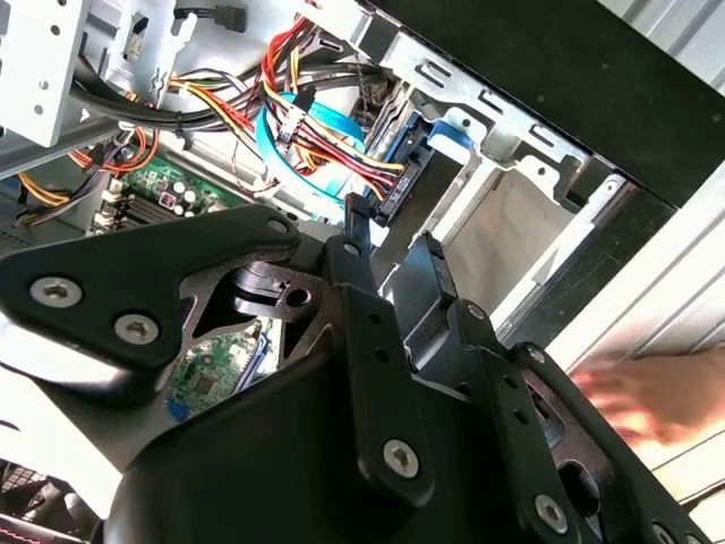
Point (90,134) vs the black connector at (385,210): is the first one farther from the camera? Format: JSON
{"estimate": true}
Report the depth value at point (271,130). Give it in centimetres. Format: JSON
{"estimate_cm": 17.6}
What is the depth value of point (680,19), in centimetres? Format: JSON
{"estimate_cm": 28.9}
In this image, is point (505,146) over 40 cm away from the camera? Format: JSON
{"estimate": false}
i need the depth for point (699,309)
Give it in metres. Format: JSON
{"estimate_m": 0.384}
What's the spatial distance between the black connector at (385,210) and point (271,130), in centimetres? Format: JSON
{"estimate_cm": 5.6}
